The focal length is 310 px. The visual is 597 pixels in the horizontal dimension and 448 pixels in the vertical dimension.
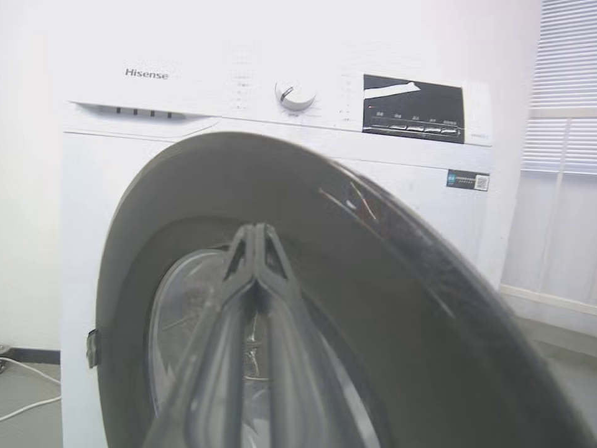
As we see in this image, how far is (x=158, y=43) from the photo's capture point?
0.380 meters

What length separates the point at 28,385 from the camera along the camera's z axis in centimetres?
84.5

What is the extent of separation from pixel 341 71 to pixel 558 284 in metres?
1.829

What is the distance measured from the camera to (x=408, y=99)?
1.511 feet

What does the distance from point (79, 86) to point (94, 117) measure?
1.73 inches

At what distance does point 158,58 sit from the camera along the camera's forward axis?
1.246 ft

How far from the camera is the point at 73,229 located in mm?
380

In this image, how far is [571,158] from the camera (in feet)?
5.252

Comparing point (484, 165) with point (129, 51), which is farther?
point (484, 165)

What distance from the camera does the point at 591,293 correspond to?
1591mm

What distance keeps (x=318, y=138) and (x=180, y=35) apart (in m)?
0.235

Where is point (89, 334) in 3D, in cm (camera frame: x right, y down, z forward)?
(-28.6, 15.3, 38.9)

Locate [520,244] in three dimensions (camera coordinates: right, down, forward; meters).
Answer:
(1.168, 0.109, 1.756)

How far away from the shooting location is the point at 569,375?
1348mm

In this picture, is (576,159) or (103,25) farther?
(576,159)

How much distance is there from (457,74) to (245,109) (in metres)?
0.330

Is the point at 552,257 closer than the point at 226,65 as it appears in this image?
No

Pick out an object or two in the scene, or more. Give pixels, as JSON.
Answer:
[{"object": "door", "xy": [361, 261]}]
